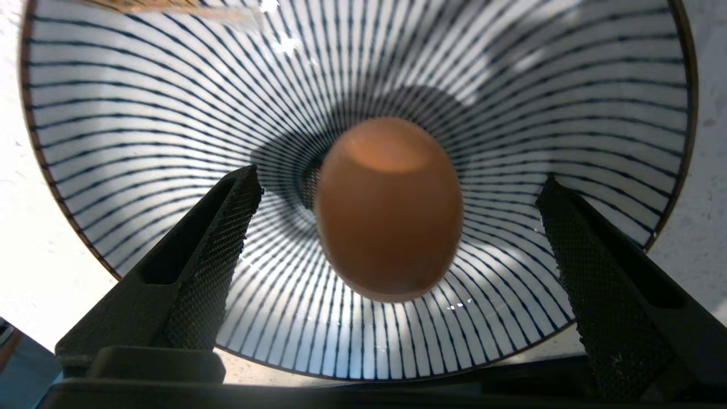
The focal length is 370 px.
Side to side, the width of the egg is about 4 centimetres.
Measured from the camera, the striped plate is 10 centimetres away.
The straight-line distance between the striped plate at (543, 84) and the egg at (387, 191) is 6 centimetres.
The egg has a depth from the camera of 9 centimetres.
